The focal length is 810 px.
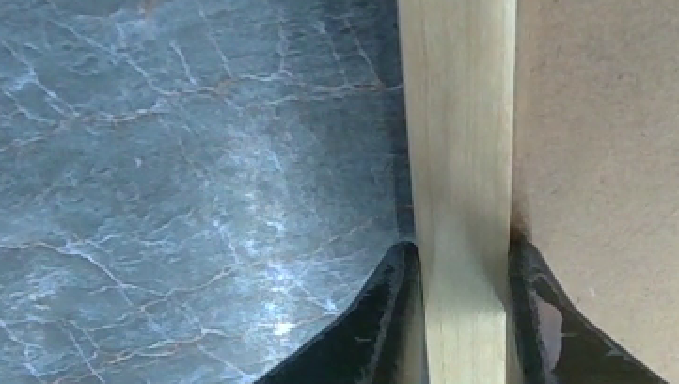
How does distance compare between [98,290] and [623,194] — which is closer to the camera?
[623,194]

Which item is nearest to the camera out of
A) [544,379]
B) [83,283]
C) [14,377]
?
[544,379]

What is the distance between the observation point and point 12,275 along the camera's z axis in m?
0.16

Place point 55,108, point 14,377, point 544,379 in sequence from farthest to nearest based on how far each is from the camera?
point 14,377, point 55,108, point 544,379

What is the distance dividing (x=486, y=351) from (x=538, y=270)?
0.05 metres

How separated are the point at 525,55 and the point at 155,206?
6.9 centimetres

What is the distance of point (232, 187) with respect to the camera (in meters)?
0.14

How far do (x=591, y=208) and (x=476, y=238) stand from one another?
22 mm

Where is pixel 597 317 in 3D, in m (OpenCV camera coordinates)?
(0.055, 0.026, 0.166)

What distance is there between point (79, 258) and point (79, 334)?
23 mm

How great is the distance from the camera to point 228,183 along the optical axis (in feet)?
0.47

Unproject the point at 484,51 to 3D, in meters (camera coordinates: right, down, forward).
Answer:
(0.023, -0.022, 0.124)

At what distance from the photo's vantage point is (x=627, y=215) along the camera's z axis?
0.15 metres

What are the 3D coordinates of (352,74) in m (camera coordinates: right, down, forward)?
(0.003, -0.018, 0.128)

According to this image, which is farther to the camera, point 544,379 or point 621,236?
point 621,236

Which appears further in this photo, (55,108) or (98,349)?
(98,349)

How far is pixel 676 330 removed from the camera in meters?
0.17

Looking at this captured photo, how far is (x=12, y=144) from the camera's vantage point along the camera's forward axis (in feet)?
0.45

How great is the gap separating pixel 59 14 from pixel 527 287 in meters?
0.08

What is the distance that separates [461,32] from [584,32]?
0.063 ft

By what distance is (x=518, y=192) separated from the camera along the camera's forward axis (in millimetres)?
143

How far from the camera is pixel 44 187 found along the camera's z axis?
0.14 m

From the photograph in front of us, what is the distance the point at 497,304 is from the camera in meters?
0.16
